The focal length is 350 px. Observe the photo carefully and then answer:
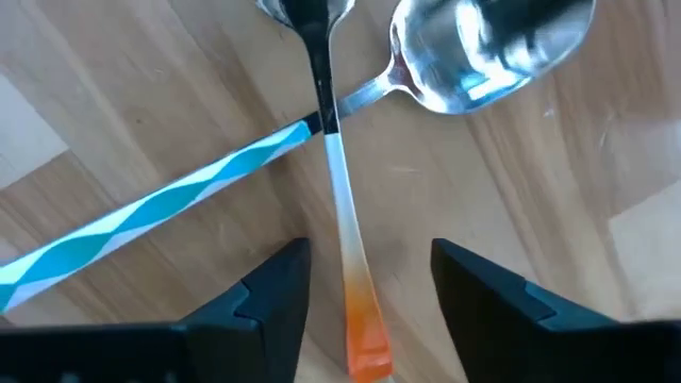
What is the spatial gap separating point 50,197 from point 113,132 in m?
0.025

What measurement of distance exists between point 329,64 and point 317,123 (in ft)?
0.049

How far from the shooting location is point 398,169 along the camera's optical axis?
103mm

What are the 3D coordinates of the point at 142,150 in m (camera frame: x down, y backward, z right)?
(-0.011, -0.091, -0.054)

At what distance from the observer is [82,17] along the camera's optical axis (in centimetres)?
8.1

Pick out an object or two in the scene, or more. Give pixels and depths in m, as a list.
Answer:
- blue-and-white striped handle (160, 213): 0.088 m

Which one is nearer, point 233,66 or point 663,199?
point 233,66

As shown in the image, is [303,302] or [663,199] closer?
[303,302]

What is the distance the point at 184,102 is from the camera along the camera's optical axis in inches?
3.50

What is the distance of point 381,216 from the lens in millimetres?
106

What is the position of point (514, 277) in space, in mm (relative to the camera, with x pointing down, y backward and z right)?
(19, -77, 38)

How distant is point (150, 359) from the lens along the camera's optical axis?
3.4 centimetres

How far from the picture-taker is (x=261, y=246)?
4.04 inches

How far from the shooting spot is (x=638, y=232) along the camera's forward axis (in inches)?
4.81

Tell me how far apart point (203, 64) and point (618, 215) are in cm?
14.1

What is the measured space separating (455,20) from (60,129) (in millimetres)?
102

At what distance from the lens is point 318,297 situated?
0.111 meters
